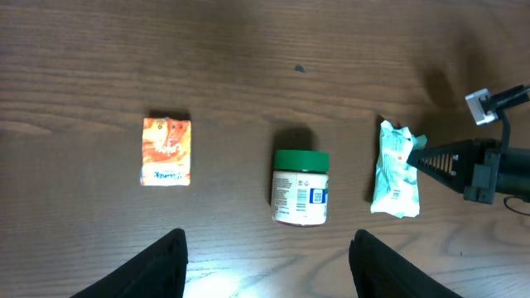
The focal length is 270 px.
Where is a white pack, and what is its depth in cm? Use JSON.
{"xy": [396, 197], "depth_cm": 37.8}
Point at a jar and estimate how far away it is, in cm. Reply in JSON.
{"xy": [299, 202], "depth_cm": 29.5}
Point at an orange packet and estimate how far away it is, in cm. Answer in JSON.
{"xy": [166, 136], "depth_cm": 29.8}
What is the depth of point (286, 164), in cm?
30.7
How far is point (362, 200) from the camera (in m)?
0.389
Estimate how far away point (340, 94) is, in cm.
38.7
